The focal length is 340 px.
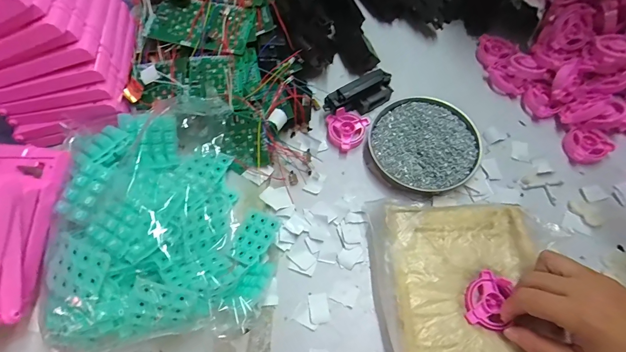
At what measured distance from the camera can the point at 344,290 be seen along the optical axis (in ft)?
1.226

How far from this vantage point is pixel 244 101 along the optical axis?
0.426 meters

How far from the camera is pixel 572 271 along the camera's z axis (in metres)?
0.303

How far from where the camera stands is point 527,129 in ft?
1.534

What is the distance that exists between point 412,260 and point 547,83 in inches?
12.57

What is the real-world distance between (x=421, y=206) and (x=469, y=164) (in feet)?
0.284

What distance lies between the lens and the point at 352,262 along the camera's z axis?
386 millimetres

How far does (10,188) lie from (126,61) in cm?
20.9

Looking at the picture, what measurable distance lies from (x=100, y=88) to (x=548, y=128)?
56.7cm

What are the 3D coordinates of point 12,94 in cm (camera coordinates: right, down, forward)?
(-33.3, -9.0, 37.9)

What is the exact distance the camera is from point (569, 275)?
300mm

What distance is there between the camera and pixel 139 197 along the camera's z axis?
0.322 meters

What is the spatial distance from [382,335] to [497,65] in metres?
0.397

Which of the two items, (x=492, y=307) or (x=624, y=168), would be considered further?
(x=624, y=168)

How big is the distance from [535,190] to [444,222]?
13.9 cm

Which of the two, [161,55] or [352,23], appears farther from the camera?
[352,23]

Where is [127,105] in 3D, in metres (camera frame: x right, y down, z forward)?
(-0.235, -0.089, 0.432)

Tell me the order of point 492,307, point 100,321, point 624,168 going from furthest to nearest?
1. point 624,168
2. point 492,307
3. point 100,321

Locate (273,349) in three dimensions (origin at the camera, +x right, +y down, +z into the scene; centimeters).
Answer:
(-4.0, 17.8, 35.1)

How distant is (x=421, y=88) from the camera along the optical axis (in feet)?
1.770

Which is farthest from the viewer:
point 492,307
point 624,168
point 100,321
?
point 624,168

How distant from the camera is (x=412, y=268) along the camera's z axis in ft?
1.177

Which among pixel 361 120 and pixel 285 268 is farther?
pixel 361 120
